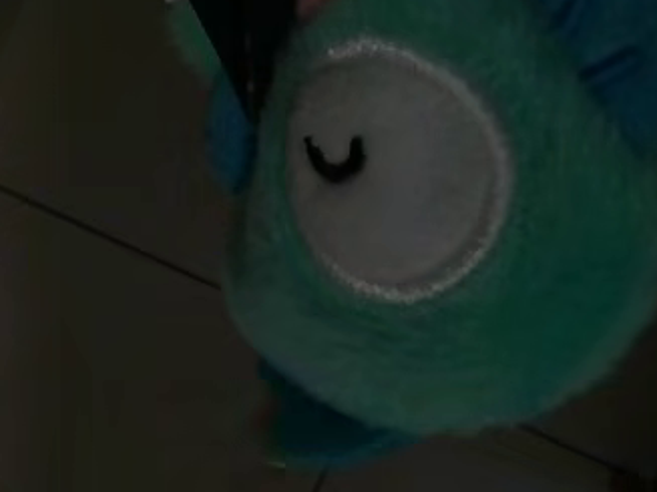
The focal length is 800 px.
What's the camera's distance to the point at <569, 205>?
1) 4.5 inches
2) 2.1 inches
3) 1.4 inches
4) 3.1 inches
4

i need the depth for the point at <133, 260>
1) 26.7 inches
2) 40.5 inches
1

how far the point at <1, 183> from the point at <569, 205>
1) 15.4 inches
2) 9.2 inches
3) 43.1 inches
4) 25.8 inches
4

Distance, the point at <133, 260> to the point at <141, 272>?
0.5 inches

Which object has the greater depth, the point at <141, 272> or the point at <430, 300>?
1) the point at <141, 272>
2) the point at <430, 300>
1

